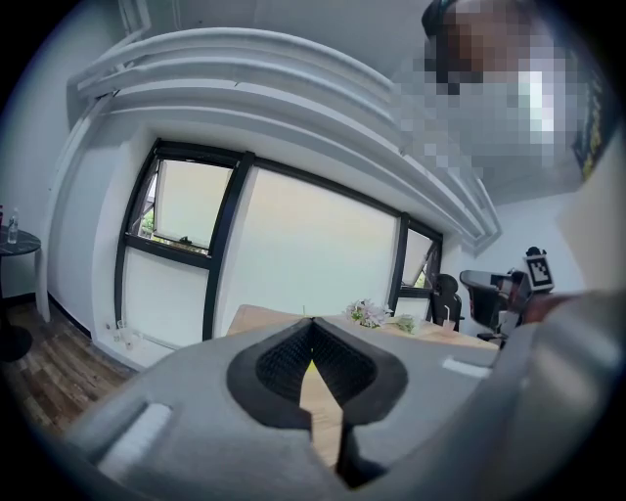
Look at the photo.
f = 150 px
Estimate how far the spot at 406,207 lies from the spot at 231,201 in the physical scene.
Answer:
Approx. 162.3 cm.
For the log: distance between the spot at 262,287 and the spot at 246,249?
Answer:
Approx. 32.2 cm.
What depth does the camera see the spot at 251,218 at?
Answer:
Approx. 109.7 cm.
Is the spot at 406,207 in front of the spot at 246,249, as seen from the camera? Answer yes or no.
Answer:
No.
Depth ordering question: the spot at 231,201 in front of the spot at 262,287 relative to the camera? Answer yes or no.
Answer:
Yes.
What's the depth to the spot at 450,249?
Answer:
Approx. 164.4 cm.
